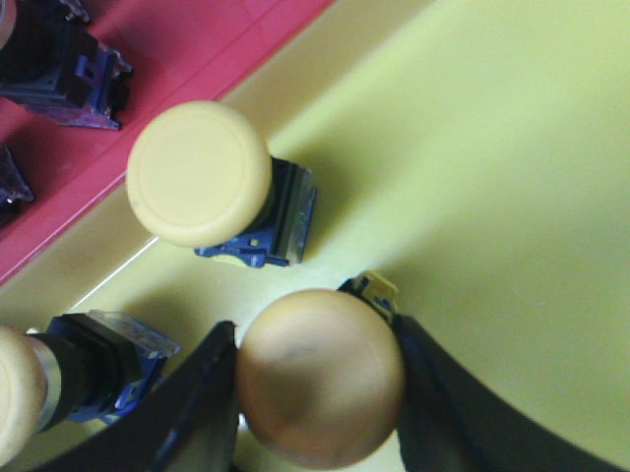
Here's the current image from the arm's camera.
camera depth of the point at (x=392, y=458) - 174 mm.
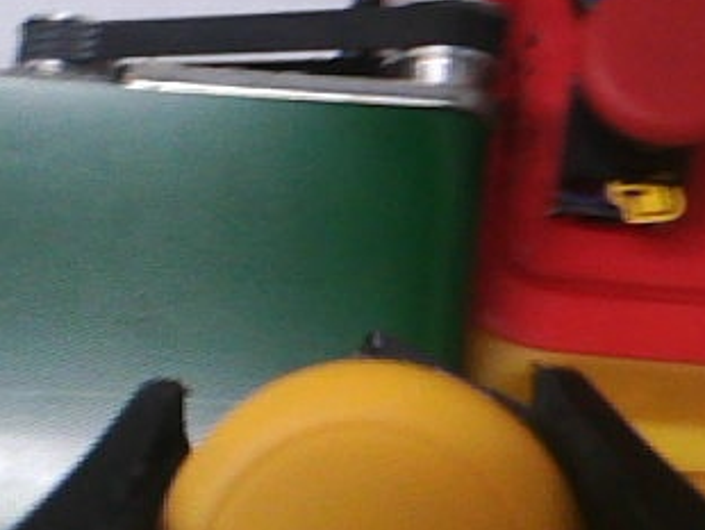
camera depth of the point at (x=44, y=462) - 221 mm.
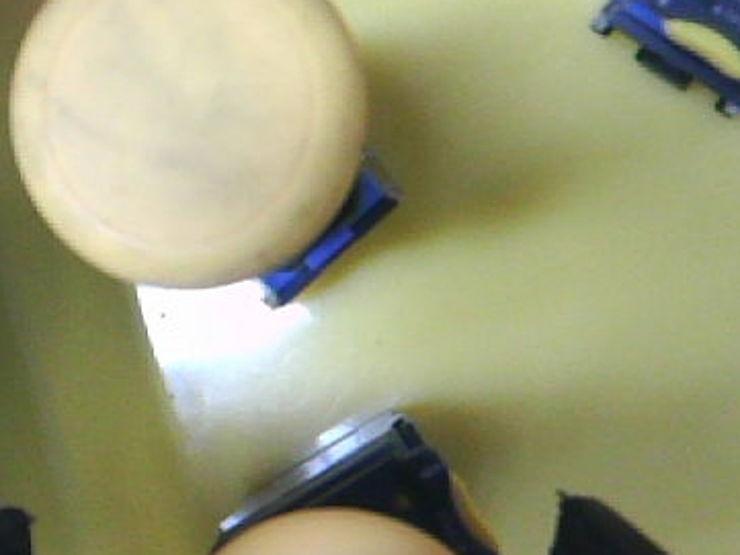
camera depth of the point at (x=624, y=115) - 181 mm.
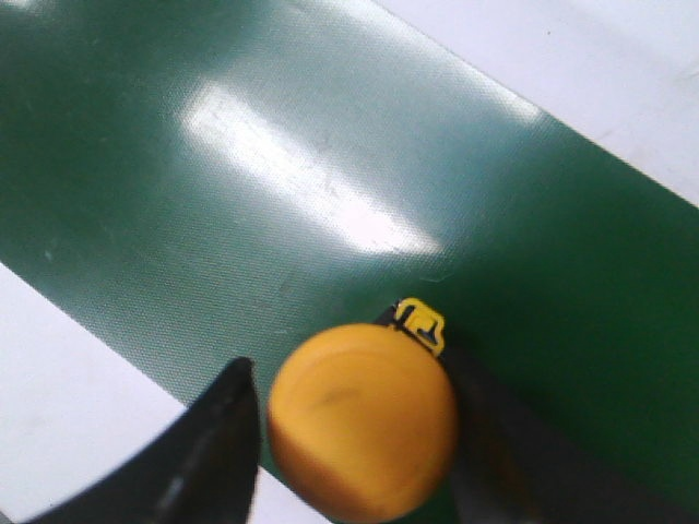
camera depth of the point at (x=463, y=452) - 84 mm.
